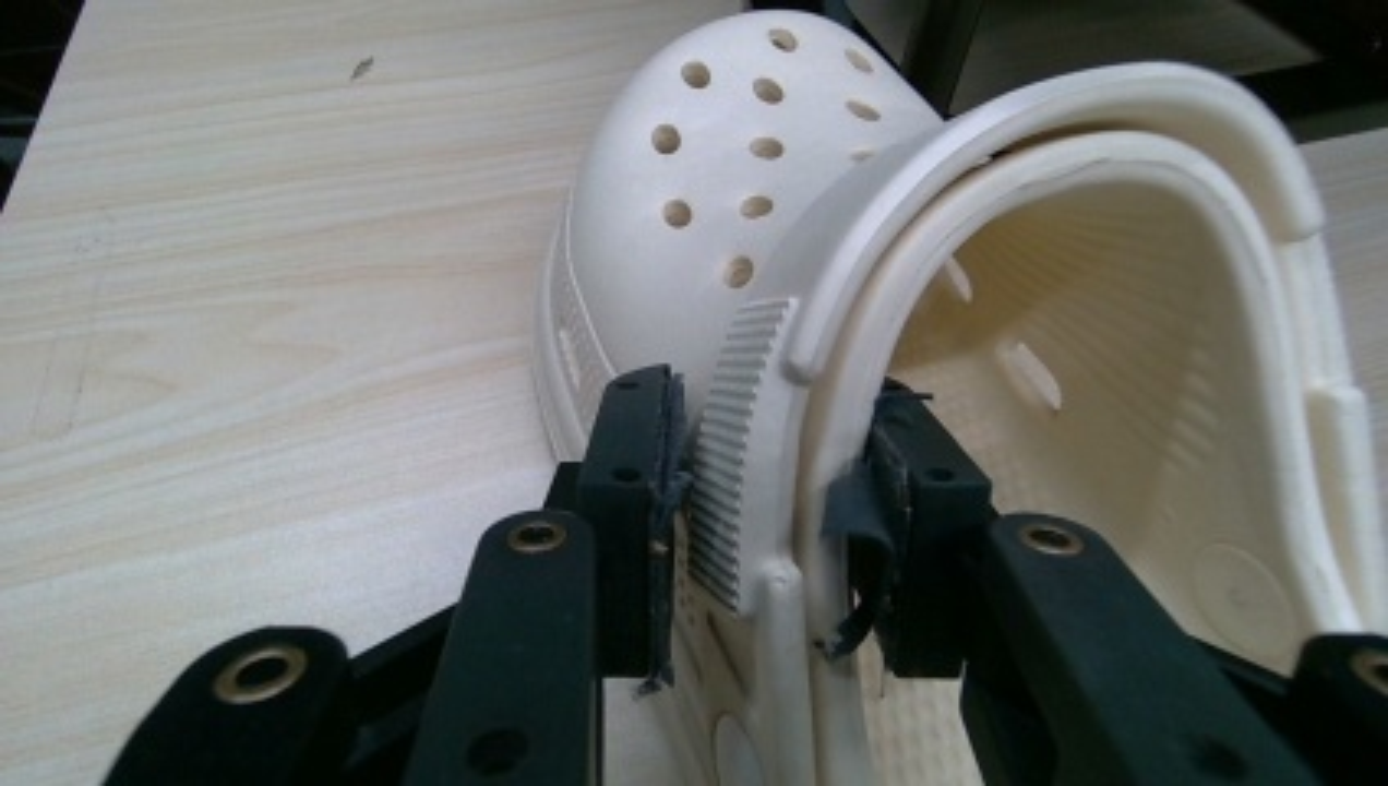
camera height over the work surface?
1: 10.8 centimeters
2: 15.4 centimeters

2

